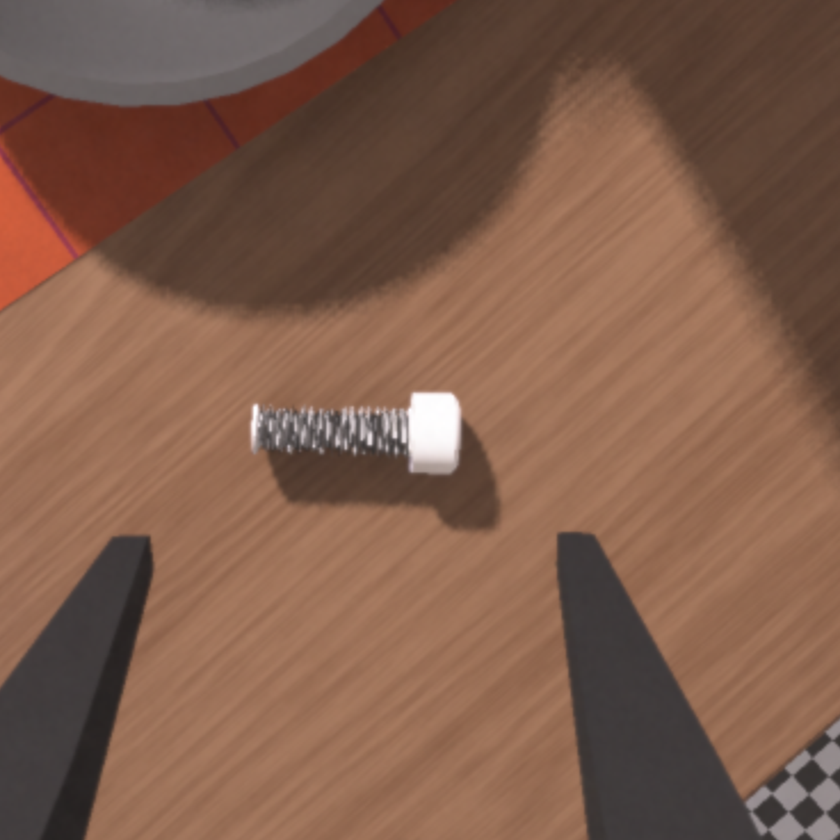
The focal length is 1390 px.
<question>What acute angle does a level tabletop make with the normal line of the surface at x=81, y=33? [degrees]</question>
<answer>38°</answer>
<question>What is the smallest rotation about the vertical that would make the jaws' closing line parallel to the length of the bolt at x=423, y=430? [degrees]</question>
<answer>3°</answer>
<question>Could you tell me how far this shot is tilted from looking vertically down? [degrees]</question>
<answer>12°</answer>
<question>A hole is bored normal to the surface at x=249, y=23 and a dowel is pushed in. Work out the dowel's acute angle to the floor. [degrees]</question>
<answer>38°</answer>
